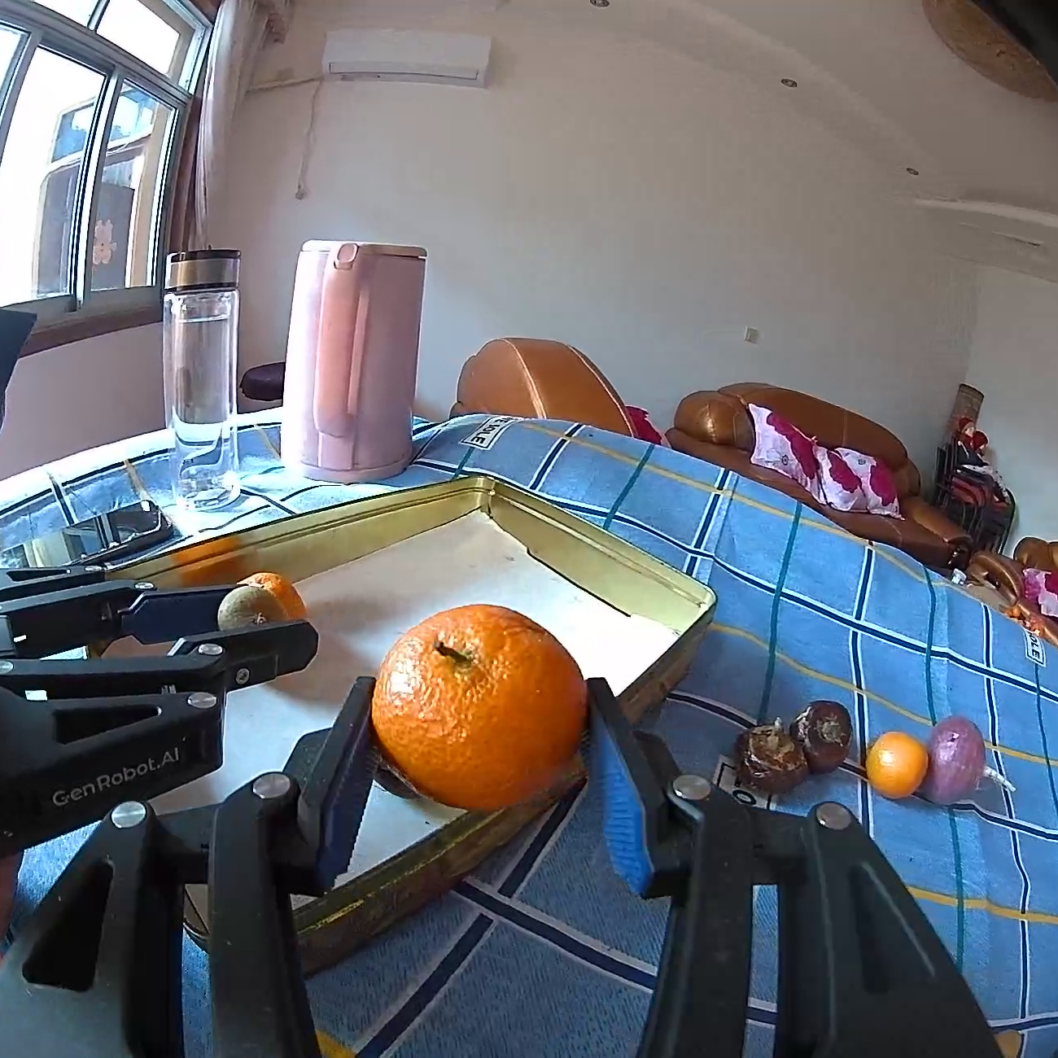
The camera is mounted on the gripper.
the mandarin at x=478, y=703 grip opening: 4.4 centimeters
depth to the mandarin at x=478, y=703: 9.2 centimeters
